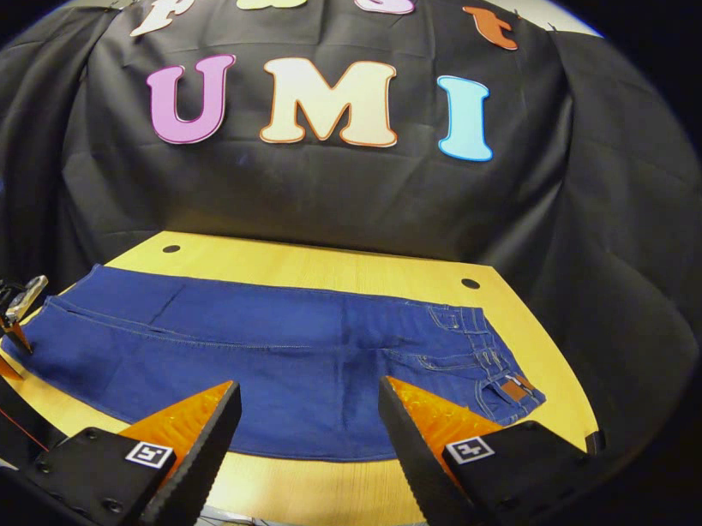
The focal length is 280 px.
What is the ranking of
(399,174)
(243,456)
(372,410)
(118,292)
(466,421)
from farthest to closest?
(399,174) → (118,292) → (372,410) → (243,456) → (466,421)

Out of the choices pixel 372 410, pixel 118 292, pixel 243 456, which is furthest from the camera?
pixel 118 292

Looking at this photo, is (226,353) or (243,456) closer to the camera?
(243,456)

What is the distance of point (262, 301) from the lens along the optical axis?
0.516m

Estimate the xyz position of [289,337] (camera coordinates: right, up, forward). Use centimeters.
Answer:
(-9.8, -14.0, 42.7)

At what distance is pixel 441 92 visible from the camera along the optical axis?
1.856 ft

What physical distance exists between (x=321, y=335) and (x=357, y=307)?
0.375 feet

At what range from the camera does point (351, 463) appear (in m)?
0.233

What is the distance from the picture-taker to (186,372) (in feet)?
1.039

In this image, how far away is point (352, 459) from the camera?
23.8 cm

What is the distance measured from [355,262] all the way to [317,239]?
13.3cm

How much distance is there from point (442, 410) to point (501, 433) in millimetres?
37

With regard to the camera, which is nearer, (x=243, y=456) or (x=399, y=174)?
(x=243, y=456)

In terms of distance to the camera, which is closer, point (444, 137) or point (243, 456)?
point (243, 456)

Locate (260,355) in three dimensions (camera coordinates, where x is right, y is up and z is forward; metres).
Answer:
(-0.134, -0.161, 0.379)

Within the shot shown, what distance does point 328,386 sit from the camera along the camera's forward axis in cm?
34.1

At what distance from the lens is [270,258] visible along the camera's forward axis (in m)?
0.703

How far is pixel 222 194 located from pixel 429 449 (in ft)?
2.596

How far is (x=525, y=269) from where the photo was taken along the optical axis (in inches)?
30.73

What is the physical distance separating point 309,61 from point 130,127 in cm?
60.4

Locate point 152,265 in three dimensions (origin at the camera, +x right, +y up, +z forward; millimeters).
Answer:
(-523, -5, 594)

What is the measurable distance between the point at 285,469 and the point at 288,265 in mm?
534

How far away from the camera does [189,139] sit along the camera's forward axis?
61.6 centimetres
